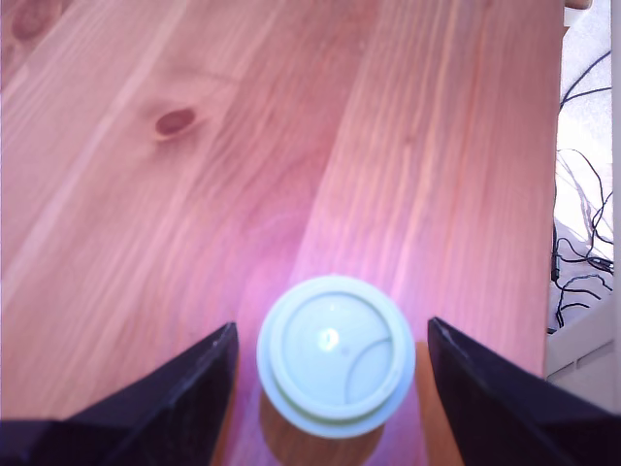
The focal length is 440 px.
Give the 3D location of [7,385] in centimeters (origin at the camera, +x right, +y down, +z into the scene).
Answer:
(-9.3, 4.5, 13.3)

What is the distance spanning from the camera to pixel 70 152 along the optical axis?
17.1 cm

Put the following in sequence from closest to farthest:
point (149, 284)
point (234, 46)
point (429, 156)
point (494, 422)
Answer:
point (494, 422), point (149, 284), point (429, 156), point (234, 46)

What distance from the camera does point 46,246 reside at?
6.05 inches

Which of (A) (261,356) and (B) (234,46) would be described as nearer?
(A) (261,356)

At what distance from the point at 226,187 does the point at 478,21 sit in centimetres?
14.6

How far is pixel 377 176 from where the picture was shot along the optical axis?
0.170 meters

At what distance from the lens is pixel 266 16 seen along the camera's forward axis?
207mm

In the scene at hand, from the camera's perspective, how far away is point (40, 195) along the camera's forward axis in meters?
0.162

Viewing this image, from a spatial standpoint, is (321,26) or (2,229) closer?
(2,229)

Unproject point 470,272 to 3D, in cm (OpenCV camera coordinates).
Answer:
(5.5, 1.2, 15.4)

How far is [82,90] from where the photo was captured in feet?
0.605

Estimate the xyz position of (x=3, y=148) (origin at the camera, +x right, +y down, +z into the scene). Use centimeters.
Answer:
(-12.1, -3.5, 17.1)

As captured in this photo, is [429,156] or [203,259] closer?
[203,259]

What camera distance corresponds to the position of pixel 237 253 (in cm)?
15.5

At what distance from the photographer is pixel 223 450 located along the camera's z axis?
0.419 ft

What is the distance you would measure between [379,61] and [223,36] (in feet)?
0.236

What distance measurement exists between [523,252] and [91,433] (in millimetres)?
145

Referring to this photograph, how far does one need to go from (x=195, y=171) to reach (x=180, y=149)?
0.012 meters

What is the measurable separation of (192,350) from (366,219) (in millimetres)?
81

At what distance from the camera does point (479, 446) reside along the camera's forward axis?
0.308 ft

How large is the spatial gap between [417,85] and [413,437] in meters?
0.140

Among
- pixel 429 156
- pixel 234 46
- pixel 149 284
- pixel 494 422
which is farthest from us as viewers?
pixel 234 46
